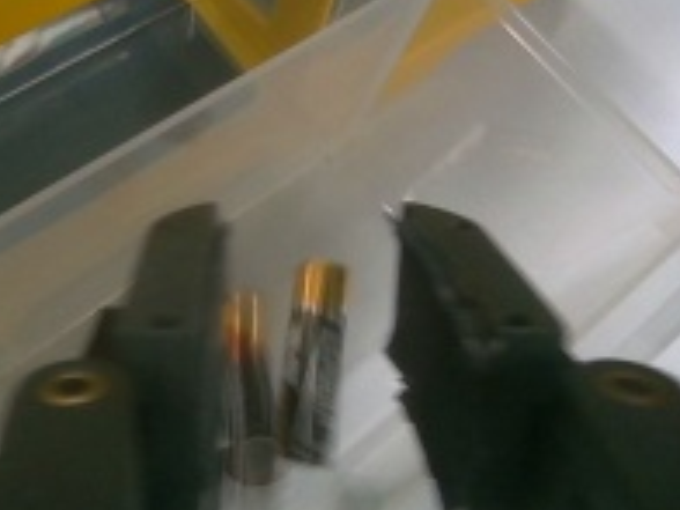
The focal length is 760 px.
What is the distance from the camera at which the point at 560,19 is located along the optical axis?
0.960 ft

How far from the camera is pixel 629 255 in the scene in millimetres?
259

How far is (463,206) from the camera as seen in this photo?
25.0cm

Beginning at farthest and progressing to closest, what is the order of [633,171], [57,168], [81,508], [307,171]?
[633,171] → [307,171] → [57,168] → [81,508]

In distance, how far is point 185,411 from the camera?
0.074m

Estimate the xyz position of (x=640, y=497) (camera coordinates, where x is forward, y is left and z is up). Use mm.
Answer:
(61, -22, -18)

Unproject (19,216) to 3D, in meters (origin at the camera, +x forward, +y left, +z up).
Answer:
(0.120, 0.054, 0.006)

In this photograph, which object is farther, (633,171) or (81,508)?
(633,171)

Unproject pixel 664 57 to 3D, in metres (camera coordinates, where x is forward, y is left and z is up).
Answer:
(0.298, -0.120, 0.075)

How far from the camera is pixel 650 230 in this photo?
26.5 cm

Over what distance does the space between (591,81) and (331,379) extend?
0.167 m

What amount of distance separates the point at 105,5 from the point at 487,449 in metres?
0.200

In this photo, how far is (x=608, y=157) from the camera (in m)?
0.273

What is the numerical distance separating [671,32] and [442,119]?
0.355 ft

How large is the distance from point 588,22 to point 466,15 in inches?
2.63

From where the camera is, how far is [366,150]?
24.8cm

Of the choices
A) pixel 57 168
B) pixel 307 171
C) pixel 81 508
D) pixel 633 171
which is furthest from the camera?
pixel 633 171

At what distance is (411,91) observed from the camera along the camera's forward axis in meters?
0.261

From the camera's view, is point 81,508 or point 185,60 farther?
point 185,60

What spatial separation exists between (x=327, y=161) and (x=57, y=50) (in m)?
0.091

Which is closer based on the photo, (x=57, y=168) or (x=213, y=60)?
(x=57, y=168)

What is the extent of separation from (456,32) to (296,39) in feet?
0.245

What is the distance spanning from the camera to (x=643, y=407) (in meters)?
0.072
